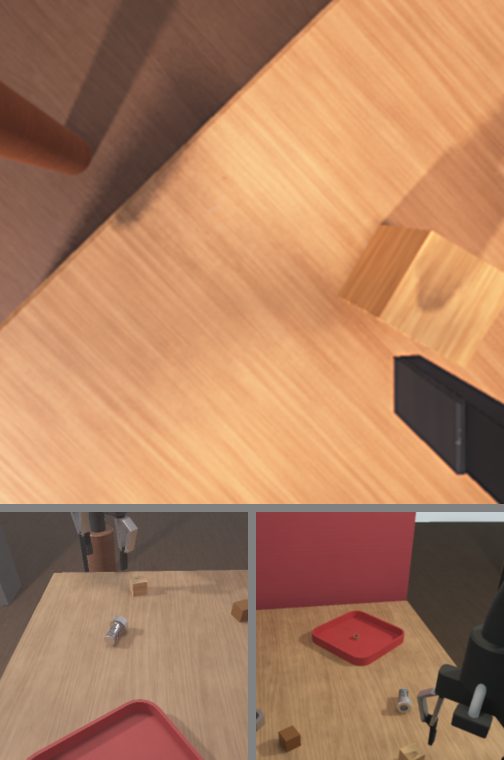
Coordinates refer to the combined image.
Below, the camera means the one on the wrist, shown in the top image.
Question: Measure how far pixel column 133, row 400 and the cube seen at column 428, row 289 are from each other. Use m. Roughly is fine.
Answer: About 0.11 metres, straight-line.

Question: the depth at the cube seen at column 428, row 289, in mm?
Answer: Roughly 140 millimetres.

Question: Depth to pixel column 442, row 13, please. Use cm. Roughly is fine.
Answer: The camera is 16 centimetres from pixel column 442, row 13.

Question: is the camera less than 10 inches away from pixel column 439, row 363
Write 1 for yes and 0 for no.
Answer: 1

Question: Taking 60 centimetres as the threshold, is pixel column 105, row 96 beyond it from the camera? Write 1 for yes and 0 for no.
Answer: 1

